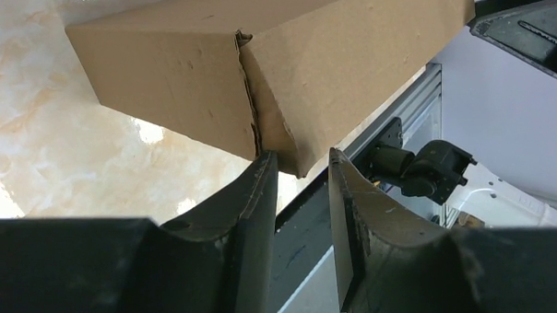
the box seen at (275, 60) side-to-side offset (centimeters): left: 1
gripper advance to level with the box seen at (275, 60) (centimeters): 2
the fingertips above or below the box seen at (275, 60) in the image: below
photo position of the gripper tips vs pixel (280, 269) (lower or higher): higher
